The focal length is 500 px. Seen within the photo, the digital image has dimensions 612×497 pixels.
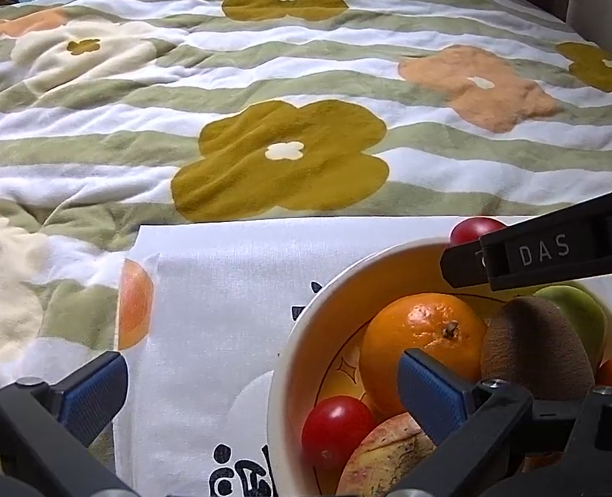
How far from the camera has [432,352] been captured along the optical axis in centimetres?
19.1

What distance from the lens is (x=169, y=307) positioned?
257 mm

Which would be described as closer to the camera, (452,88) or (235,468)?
(235,468)

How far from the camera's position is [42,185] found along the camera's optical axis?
584 mm

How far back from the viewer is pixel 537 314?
0.18 metres

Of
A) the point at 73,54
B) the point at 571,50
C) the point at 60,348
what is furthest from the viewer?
the point at 571,50

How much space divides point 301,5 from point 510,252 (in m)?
0.96

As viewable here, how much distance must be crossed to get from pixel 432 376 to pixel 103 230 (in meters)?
0.51

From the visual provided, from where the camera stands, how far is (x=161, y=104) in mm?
716

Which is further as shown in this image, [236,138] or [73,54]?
[73,54]

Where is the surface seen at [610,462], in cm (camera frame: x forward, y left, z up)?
(6.7, -5.2, -3.5)

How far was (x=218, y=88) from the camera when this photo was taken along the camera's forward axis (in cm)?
75.5

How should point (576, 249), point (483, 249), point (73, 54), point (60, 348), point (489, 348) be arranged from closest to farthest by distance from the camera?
point (576, 249), point (483, 249), point (489, 348), point (60, 348), point (73, 54)

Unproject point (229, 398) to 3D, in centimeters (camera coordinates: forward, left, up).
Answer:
(22.6, 3.5, -7.0)

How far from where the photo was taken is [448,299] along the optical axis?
0.687 ft

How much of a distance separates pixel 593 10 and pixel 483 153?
3.147 ft

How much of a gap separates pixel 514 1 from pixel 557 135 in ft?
2.12

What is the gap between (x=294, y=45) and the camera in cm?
84.2

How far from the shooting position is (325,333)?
0.23m

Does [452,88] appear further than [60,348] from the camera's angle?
Yes

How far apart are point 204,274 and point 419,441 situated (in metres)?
0.16

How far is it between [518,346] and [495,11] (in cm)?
110.8

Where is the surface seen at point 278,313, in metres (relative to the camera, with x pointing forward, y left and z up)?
(0.262, 0.014, -0.034)
